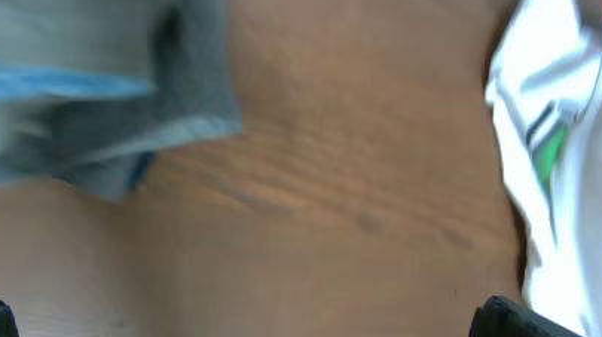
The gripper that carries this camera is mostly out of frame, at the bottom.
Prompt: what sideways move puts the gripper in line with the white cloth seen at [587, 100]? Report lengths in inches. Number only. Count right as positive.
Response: 11.4

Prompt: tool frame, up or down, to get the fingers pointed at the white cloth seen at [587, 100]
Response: down

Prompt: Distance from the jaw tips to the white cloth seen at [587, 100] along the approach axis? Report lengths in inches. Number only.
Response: 12.4

